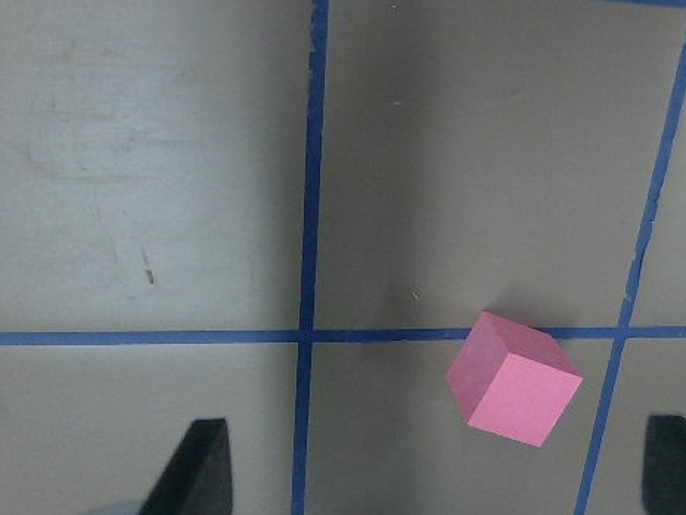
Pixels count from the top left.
Taking 85 centimetres as the threshold, is point (390,338) beyond it from the camera?

no

Give me the direct distance from point (288,440) to point (390,338). (Unit: cm) Leave out the unit.

11.0

What's the z-distance of point (676,263) from the camera (cm)? Leave out the unit.

49.4

What is the distance between the camera and point (549,508) (cm)? Leave out the unit.

57.1

What's farther from the viewpoint: point (288,440) or point (121,189)?

point (288,440)

How far back from the lens is point (635,53) (cm)? Leave out the unit.

43.3

What depth would a depth sensor at the camera report for point (136,318) (cm)? Leave out the unit.

46.6

